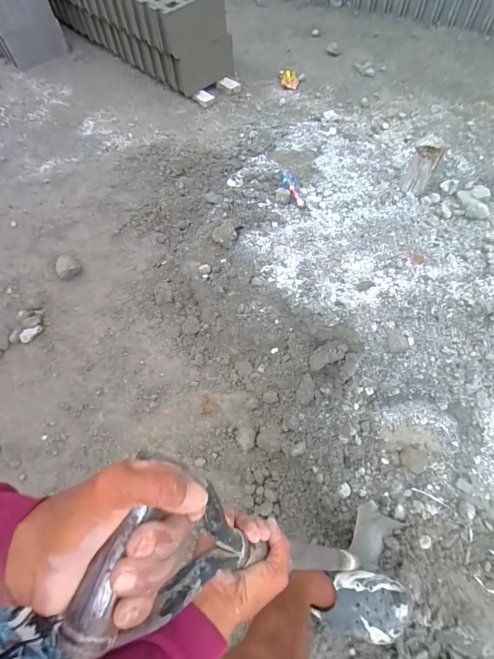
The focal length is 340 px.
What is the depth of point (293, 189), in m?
1.373
